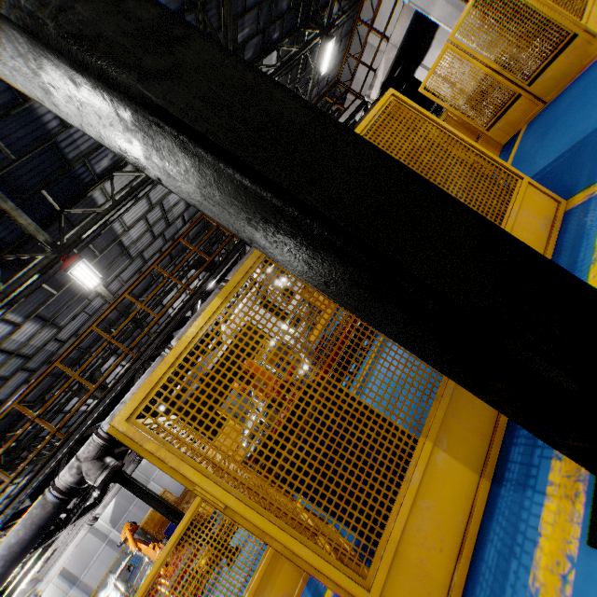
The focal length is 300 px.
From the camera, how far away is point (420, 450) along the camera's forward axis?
2010mm

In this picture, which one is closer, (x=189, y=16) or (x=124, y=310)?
(x=189, y=16)

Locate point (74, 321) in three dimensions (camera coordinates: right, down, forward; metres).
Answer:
(-9.32, 0.95, 12.40)

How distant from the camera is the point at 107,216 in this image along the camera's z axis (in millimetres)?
8922

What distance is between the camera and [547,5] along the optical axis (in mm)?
4820

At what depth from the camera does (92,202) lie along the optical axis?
9664 mm

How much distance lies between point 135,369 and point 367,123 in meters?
6.66

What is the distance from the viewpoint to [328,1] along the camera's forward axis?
15109 millimetres

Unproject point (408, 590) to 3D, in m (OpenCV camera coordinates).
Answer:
(0.63, 1.69, 1.72)

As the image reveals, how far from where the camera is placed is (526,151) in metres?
5.12

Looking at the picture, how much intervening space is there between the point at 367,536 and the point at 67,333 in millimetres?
14537

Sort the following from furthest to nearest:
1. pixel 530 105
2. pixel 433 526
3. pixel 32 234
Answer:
1. pixel 32 234
2. pixel 530 105
3. pixel 433 526

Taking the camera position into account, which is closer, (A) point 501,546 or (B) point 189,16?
(A) point 501,546

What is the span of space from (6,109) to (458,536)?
395 inches

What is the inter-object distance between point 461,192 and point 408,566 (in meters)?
3.05

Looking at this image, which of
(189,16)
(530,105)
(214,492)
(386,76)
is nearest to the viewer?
(214,492)

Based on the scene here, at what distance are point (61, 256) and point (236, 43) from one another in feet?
31.8

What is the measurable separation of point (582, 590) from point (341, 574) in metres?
1.10

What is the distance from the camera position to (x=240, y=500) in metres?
1.69

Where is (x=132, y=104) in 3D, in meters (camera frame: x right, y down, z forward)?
(-0.53, -0.62, 0.96)

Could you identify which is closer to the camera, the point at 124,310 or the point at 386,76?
the point at 386,76

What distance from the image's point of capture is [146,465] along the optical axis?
25875mm

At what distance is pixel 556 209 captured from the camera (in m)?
3.15
